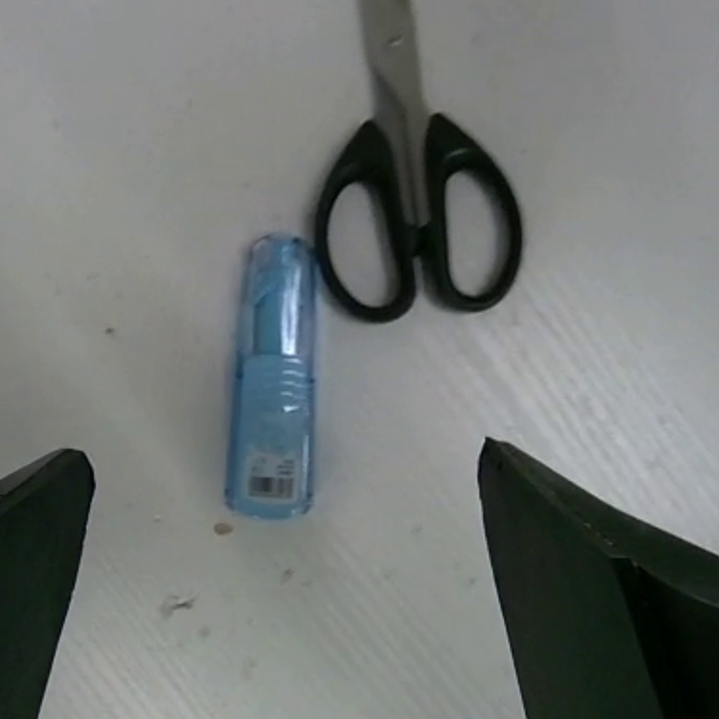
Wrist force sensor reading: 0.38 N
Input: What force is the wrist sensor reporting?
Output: The wrist force sensor is reporting 0.38 N.
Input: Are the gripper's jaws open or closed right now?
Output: The gripper is open, with a wide gap between its two dark jaws.
Input: Determine whether the black-handled scissors @ (417,217) is positioned to the right of the gripper in the frame. Answer yes or no.
Output: yes
Input: how much distance between gripper fingers and the short blue tube @ (277,380)
Give it in cm. Answer in a sentence.
Output: Measured from the fingertips, the short blue tube @ (277,380) is 7.4 centimeters away.
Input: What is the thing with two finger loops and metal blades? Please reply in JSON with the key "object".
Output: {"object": "scissors"}
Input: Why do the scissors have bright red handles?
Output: The scissors' handles are actually black, not red.
Input: gripper pushed 6 centimeters where it points... still short of the black-handled scissors @ (417,217)? Answer yes or no.
Output: yes
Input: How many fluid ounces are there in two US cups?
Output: There are 16 US fluid ounces in two US cups.
